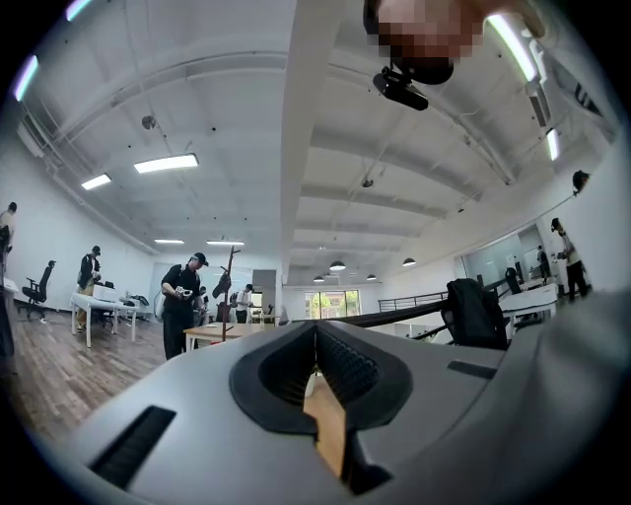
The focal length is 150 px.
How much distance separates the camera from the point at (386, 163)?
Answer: Roughly 2.627 metres from the viewpoint.
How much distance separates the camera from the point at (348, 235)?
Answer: Roughly 5.791 metres from the viewpoint.
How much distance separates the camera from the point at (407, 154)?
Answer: Roughly 2.539 metres from the viewpoint.
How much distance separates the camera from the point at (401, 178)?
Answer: Roughly 3.262 metres from the viewpoint.
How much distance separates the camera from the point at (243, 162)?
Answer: Roughly 2.630 metres from the viewpoint.
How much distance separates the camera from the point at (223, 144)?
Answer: Roughly 2.161 metres from the viewpoint.
